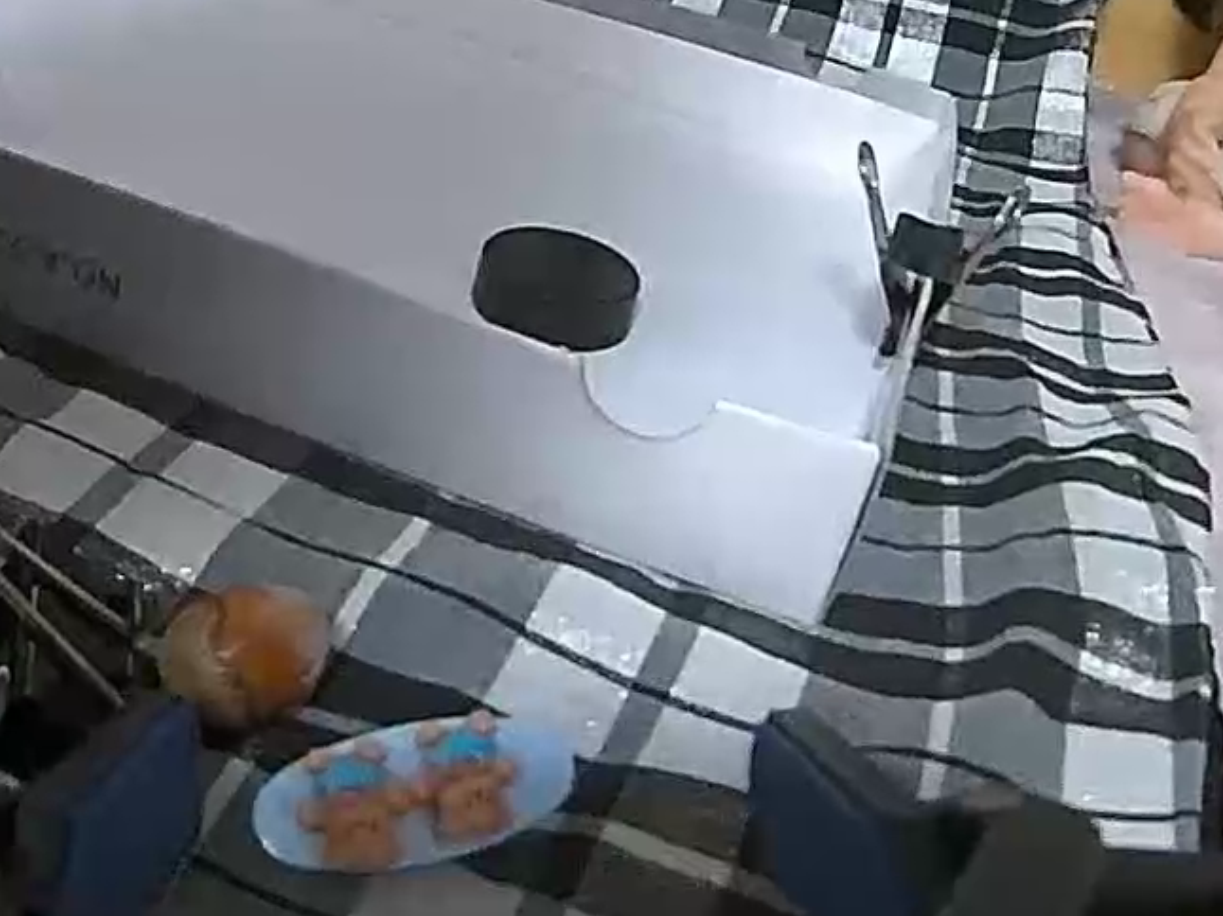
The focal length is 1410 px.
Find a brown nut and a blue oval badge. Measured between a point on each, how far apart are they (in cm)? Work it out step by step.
Brown nut: pixel (243, 650), depth ≈ 17.4 cm
Blue oval badge: pixel (413, 786), depth ≈ 15.8 cm
Difference across the image ≈ 2.6 cm
Depth difference = 17.4 − 15.8 = 1.6 cm
Total distance = √(difference across the image² + depth difference²) = √(2.6² + 1.6²) = 3.1 cm
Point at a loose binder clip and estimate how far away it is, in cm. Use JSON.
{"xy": [25, 621], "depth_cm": 16.5}
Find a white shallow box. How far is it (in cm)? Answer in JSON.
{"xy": [205, 271], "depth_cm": 23.1}
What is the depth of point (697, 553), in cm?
21.8
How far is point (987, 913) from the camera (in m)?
0.075
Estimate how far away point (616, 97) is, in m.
0.414
